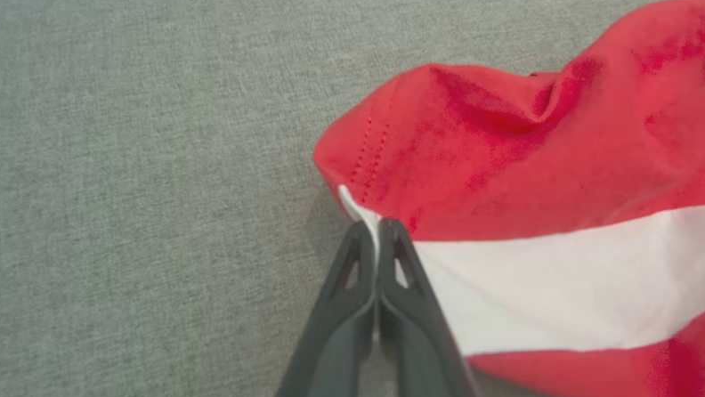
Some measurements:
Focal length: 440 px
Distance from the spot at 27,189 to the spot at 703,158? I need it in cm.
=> 22.4 cm
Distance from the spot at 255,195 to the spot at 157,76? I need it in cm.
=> 6.7 cm
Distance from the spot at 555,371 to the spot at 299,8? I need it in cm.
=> 17.3 cm
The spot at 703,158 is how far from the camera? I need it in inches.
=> Depth: 5.4 in.
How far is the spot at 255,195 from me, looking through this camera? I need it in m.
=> Depth: 0.149 m.
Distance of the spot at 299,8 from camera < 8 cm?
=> no
